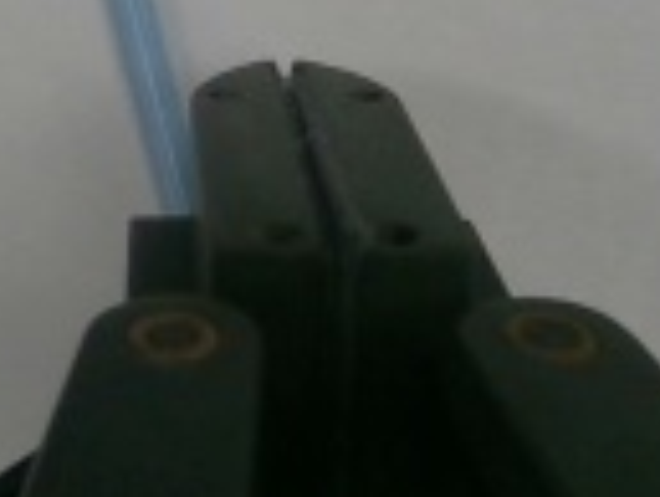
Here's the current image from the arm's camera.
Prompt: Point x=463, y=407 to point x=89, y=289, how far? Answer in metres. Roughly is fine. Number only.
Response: 0.06

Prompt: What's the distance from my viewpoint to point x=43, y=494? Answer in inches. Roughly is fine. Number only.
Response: 2

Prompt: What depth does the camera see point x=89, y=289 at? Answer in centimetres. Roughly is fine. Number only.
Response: 12

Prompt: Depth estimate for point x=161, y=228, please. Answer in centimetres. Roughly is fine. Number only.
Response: 9

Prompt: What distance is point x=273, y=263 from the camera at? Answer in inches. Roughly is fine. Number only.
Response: 3

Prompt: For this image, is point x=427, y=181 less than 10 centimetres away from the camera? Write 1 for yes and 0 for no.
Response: 1

